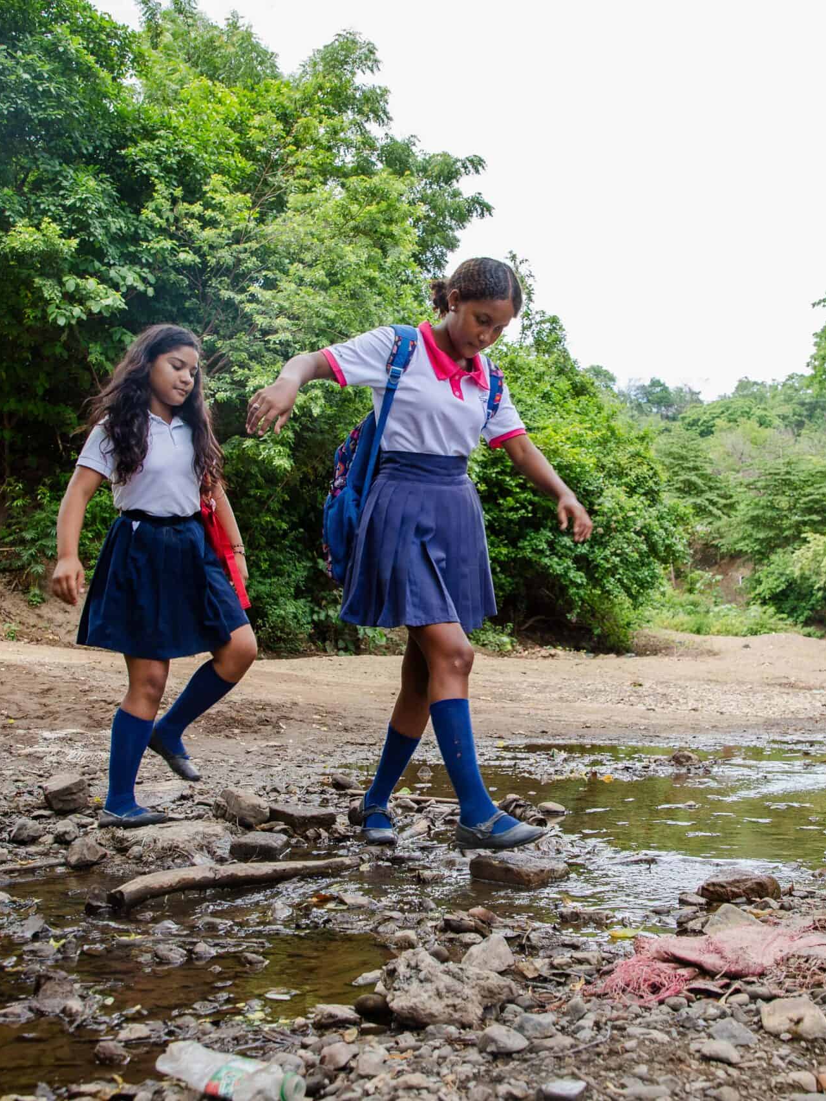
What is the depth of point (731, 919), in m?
2.709
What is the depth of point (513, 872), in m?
3.223
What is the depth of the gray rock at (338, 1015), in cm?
204.3
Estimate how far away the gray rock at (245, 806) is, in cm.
399.4
